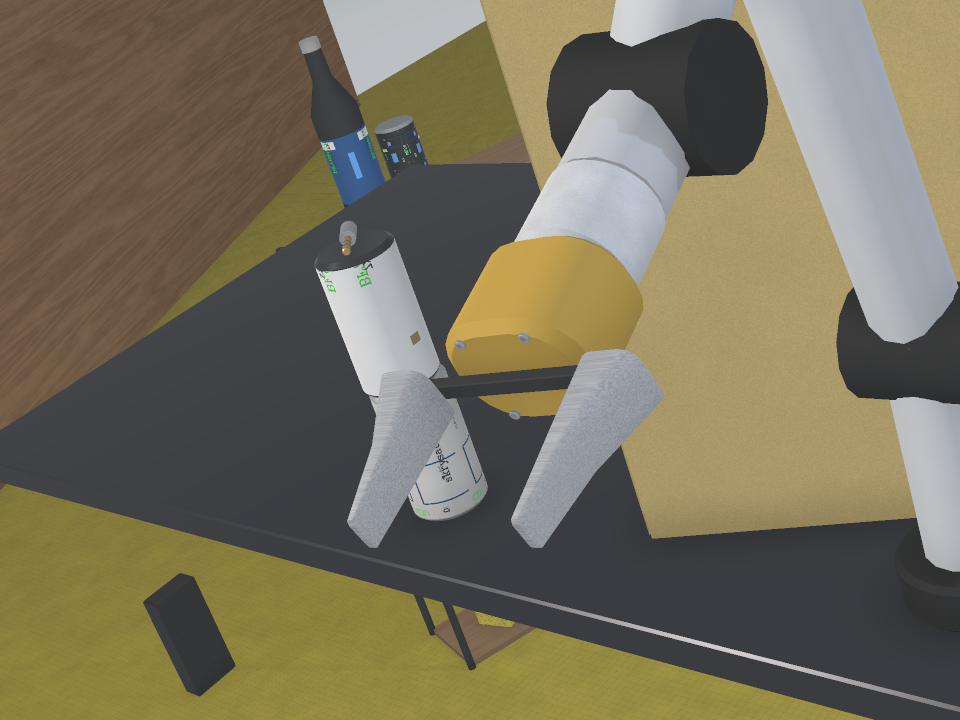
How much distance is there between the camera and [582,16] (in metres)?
0.960

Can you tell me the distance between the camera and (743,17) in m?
0.928

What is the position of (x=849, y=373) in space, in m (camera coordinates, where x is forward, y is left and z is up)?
(0.904, -0.219, -0.008)

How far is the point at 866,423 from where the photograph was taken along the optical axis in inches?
40.99

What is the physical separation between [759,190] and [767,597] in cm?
27.8

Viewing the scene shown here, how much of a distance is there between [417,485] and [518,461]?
0.354ft

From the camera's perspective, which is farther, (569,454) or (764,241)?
(764,241)

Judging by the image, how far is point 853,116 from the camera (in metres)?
0.787

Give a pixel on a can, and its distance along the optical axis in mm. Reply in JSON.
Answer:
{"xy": [376, 309], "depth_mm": 1180}

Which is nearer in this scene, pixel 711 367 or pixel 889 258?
pixel 889 258

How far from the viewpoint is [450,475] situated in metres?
1.248

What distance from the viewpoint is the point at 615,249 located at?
645mm

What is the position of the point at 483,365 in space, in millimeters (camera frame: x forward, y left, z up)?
(638, -1, -2)

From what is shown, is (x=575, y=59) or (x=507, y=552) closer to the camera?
(x=575, y=59)

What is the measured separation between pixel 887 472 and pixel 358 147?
145.6 centimetres

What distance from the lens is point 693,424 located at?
1085 millimetres

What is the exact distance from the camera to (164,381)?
175.0cm

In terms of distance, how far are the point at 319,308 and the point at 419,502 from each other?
584 millimetres
